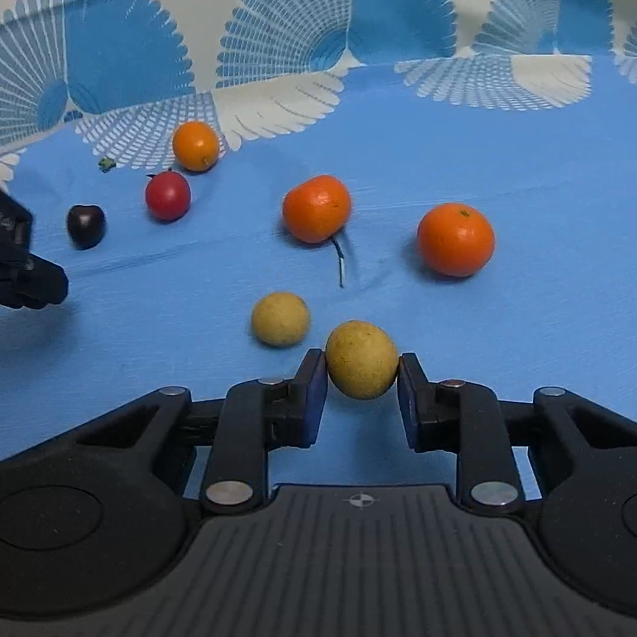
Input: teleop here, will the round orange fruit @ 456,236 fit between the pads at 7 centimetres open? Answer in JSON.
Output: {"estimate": true}
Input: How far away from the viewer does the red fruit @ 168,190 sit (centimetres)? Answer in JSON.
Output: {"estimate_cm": 25.8}
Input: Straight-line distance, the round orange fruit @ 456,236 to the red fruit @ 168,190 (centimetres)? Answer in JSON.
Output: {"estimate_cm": 17.4}
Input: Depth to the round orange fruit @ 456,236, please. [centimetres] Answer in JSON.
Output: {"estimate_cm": 20.8}
